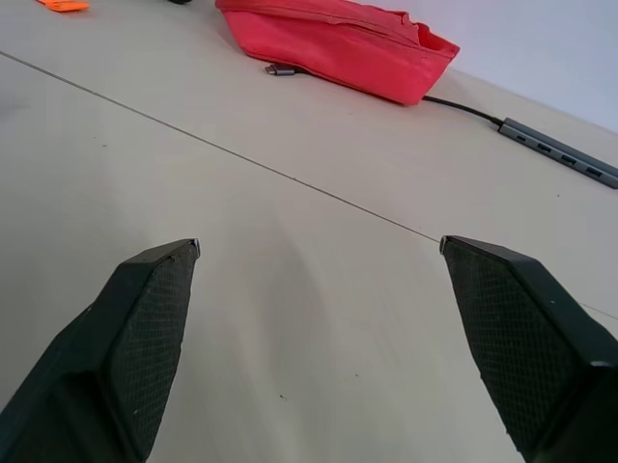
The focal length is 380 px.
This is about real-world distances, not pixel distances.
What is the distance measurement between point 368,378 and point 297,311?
1.40 inches

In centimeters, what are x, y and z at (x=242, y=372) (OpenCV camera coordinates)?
(-2.0, 4.5, 12.2)

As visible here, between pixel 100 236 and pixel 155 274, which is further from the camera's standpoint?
pixel 100 236

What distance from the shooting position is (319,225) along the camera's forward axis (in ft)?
0.619

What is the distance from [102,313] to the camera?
0.063m

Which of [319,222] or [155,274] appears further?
[319,222]

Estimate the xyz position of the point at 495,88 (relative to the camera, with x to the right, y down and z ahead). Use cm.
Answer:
(27.2, -20.5, 53.7)

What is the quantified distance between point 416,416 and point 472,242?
0.209ft

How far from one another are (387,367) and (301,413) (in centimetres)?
3.6

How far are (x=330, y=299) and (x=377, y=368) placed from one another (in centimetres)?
3.3

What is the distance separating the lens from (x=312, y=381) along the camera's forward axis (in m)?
0.125

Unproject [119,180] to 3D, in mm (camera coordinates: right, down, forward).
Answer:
(-88, -24, 180)

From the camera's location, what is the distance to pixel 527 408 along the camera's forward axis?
0.215 feet

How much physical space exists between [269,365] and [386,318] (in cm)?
5.2

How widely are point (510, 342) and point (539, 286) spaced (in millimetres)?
12

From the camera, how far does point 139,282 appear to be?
2.74 inches

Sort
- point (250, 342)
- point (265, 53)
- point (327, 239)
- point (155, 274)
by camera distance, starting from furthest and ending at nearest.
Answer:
point (265, 53), point (327, 239), point (250, 342), point (155, 274)

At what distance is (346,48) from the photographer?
1.103 ft

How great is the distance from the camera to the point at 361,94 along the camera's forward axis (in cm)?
35.9

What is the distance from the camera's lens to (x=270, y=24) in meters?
0.332

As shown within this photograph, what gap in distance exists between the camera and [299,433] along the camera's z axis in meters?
0.112

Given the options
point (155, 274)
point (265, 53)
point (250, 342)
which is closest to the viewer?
point (155, 274)
